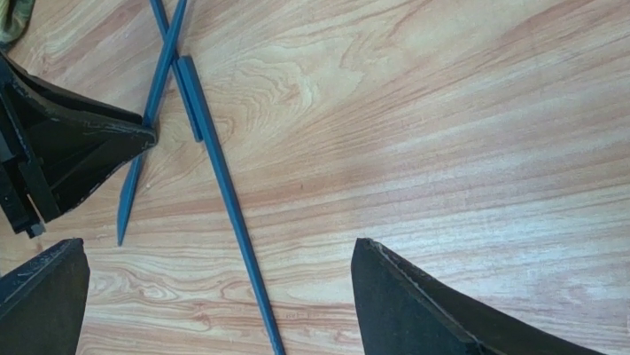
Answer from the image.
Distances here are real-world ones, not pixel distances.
A straight line from the point at <587, 244> to the point at <262, 122> would be 15.6 cm long.
In this image, the depth of the point at <139, 5> is roughly 36.3 cm.
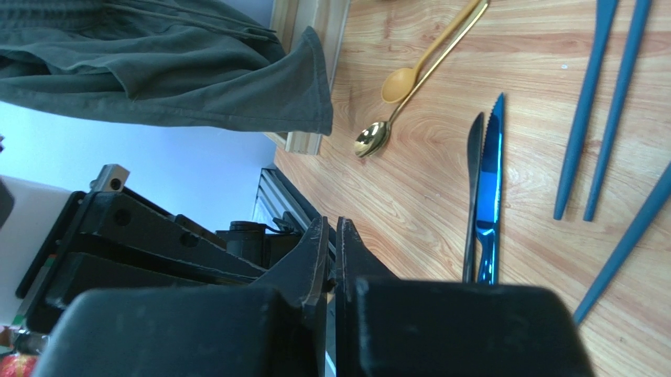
A straight line from the point at <615, 297> to the point at <62, 63> would be 49.1 cm long.
In this image, the depth of the point at <213, 19> is roughly 53.3 cm.
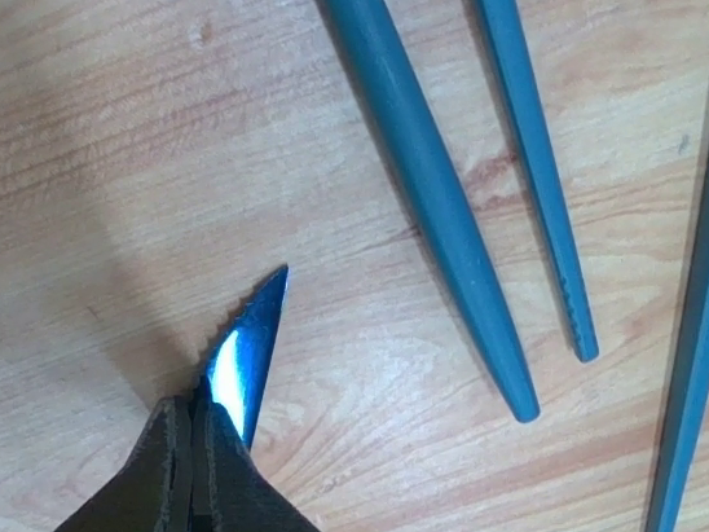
A straight line from the point at <265, 489> to the point at <603, 528> would be 13.8 cm long.
In this image, the depth of the point at <423, 269> is roughly 15.0 cm.
